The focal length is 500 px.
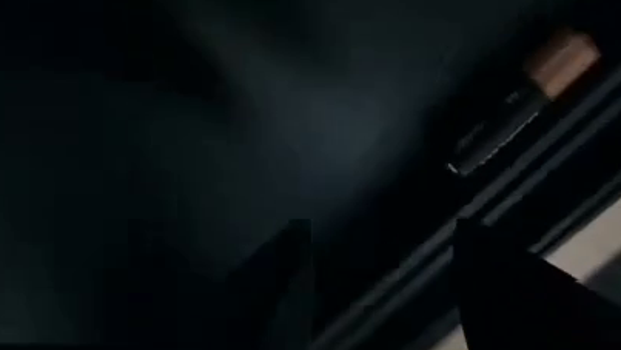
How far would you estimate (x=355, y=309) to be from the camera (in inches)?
6.35

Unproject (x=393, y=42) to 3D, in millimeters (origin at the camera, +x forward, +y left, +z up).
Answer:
(119, -20, 32)

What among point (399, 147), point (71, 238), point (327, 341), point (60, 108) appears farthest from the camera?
point (327, 341)

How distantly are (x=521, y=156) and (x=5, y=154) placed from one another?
125 millimetres

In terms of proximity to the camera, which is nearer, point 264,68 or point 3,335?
point 264,68

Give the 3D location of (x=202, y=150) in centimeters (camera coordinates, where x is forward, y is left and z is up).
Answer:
(11.8, 2.5, 0.6)

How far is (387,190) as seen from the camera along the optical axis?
0.154 m

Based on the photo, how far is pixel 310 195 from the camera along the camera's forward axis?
14.2cm

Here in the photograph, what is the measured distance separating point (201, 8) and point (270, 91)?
2.6cm

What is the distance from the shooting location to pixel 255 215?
0.139 m

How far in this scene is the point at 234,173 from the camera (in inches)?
4.98

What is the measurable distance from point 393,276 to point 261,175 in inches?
2.23

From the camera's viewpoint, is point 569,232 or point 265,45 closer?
point 265,45

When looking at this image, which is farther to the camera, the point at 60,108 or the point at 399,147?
the point at 399,147

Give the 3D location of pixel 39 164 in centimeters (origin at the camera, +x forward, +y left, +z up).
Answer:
(10.4, 5.6, 0.2)

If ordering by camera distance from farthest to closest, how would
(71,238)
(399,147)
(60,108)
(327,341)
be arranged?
1. (327,341)
2. (399,147)
3. (71,238)
4. (60,108)

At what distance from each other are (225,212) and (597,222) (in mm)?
178

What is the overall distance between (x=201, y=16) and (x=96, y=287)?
7.9 cm

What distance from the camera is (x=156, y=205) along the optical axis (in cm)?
12.4

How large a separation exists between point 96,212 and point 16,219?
0.053 feet

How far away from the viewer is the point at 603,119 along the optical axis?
0.464 feet

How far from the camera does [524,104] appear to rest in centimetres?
13.1

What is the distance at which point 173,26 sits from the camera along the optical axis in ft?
0.318
